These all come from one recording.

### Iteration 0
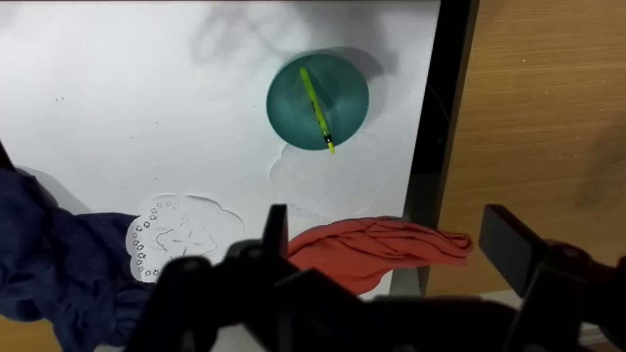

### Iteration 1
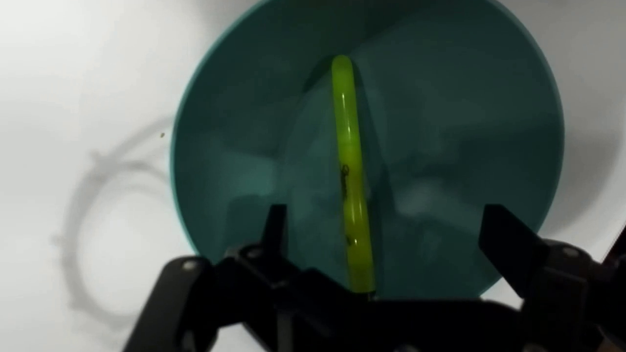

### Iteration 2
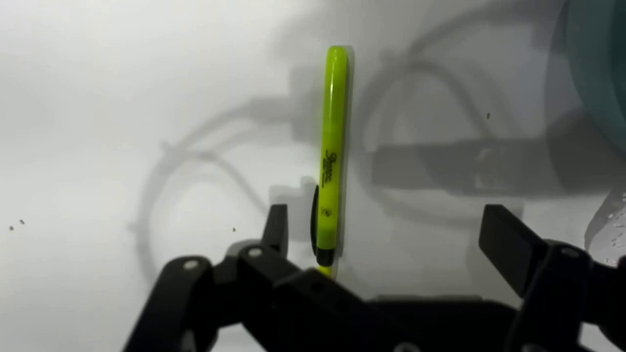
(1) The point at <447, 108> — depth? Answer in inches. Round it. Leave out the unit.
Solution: 8
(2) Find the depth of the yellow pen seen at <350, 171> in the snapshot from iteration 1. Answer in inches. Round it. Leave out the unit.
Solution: 8
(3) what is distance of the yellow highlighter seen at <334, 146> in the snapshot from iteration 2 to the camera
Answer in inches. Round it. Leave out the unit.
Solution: 8
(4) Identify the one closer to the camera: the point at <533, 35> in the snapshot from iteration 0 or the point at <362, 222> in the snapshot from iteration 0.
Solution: point at <533, 35> in the snapshot from iteration 0
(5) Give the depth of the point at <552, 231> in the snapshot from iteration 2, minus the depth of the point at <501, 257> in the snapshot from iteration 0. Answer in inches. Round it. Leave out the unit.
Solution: 3
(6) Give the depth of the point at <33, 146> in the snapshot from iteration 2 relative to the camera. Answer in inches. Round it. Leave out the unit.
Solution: 8
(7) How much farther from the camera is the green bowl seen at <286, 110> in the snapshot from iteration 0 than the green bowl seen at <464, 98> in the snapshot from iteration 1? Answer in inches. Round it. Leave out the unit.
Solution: 18
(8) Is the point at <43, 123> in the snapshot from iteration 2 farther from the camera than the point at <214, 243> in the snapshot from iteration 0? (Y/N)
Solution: N
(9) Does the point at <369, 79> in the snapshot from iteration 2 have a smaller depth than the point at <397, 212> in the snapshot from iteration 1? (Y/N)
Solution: Y
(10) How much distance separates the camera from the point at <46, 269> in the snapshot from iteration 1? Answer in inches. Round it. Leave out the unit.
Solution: 9
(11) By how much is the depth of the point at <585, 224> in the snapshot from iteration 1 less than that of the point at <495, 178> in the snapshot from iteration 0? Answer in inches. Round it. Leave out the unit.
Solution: 22
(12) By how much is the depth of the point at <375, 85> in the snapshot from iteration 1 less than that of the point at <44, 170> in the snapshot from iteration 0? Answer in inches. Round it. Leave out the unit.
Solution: 18
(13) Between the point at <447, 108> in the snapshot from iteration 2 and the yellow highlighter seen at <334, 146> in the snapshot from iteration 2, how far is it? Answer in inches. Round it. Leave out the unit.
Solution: 3
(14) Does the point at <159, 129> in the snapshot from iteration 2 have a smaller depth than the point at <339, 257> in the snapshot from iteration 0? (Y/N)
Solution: Y
